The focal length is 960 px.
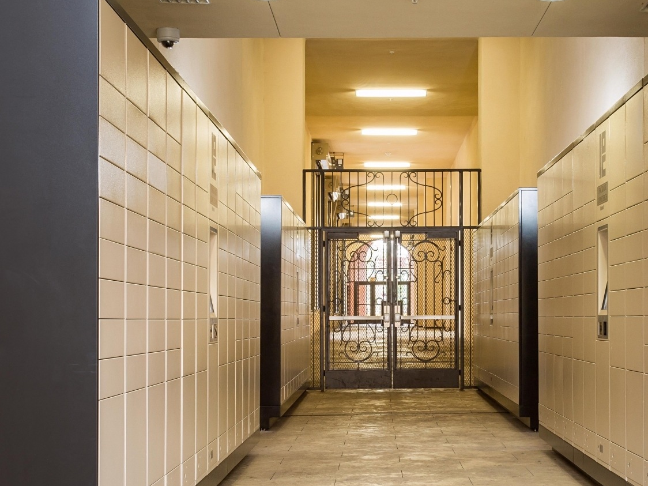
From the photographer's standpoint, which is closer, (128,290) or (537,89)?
(128,290)

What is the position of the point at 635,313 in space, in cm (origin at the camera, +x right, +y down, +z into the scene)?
(167, 37, 500)

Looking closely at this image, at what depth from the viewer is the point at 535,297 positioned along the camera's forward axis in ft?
30.6

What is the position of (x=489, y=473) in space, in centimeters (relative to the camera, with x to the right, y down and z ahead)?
(117, 163, 666)

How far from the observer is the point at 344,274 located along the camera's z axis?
14.1m

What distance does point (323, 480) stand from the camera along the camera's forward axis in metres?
6.46

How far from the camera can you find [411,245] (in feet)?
45.8

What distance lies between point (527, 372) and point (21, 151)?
21.6 ft

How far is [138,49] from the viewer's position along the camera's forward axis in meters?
4.13

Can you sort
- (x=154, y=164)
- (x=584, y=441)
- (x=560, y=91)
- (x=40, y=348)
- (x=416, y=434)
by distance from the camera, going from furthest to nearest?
(x=560, y=91) → (x=416, y=434) → (x=584, y=441) → (x=154, y=164) → (x=40, y=348)

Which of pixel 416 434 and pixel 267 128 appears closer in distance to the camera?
pixel 416 434

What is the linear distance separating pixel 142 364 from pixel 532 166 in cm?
935

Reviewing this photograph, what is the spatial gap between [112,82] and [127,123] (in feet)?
0.76

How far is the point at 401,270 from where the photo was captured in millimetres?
13875

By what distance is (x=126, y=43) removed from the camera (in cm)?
393

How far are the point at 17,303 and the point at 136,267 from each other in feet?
2.00

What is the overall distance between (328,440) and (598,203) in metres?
3.69

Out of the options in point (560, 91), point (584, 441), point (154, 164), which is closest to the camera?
point (154, 164)

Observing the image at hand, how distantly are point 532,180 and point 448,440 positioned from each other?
5.54 metres

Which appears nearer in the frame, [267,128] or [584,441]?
[584,441]

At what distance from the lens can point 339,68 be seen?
15.3m

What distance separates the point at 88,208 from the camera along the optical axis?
3513 mm

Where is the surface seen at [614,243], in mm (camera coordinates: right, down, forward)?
(1687, -3, 5440)
